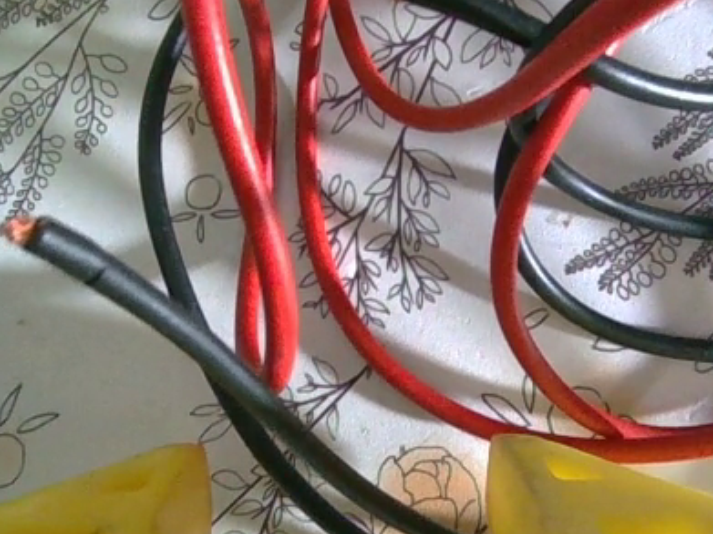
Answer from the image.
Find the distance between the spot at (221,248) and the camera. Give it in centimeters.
10.8 centimeters

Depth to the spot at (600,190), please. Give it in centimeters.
10.0 centimeters

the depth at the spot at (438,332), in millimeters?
105 millimeters

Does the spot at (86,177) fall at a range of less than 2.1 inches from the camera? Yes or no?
no

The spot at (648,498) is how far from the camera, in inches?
2.9 inches

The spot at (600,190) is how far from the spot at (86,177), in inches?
3.0 inches

